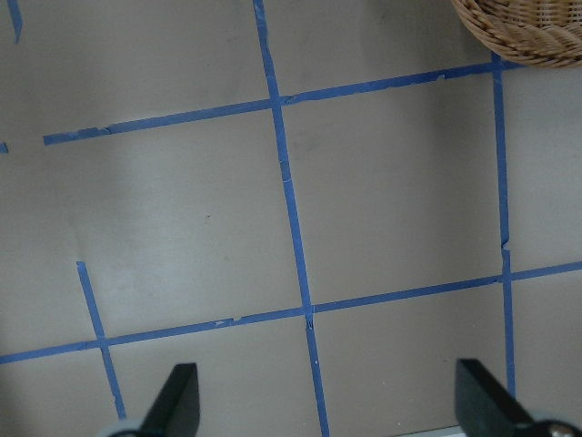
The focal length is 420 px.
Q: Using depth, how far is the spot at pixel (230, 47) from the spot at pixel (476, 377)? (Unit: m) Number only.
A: 0.389
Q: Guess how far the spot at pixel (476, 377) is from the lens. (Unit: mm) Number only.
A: 130
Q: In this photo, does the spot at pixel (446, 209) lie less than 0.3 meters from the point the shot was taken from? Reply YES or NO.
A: NO
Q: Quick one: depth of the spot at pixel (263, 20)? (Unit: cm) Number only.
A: 42.2
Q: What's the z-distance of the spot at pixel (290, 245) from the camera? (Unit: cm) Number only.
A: 47.4
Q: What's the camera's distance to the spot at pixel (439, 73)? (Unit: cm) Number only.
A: 43.8
